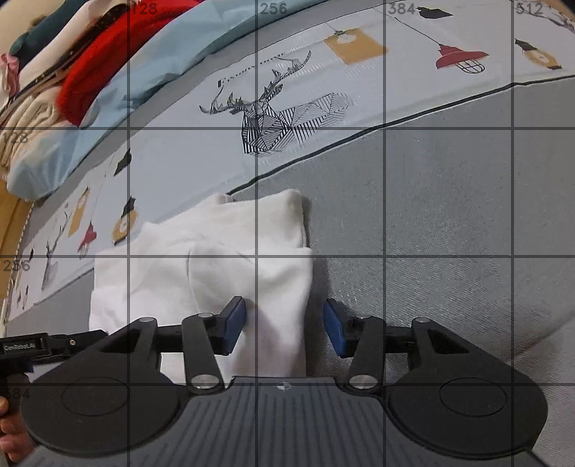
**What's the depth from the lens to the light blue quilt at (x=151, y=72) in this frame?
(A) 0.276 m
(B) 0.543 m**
(B) 0.543 m

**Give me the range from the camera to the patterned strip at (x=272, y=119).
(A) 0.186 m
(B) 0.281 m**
(B) 0.281 m

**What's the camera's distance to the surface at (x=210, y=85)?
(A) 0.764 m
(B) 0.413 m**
(B) 0.413 m

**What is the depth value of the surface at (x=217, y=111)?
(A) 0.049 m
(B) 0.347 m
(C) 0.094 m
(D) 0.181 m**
(B) 0.347 m

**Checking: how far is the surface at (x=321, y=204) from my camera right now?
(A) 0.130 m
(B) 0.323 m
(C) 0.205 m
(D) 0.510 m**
(C) 0.205 m

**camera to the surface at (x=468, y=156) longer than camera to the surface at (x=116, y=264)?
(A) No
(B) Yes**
(A) No

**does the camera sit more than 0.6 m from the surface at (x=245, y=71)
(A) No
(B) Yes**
(A) No

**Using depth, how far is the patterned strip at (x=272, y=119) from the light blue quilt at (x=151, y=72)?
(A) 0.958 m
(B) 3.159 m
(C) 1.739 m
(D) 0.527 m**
(D) 0.527 m

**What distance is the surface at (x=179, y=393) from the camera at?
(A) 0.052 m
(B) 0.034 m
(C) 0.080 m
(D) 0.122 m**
(A) 0.052 m

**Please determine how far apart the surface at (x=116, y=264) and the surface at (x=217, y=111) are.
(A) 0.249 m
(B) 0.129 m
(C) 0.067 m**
(A) 0.249 m

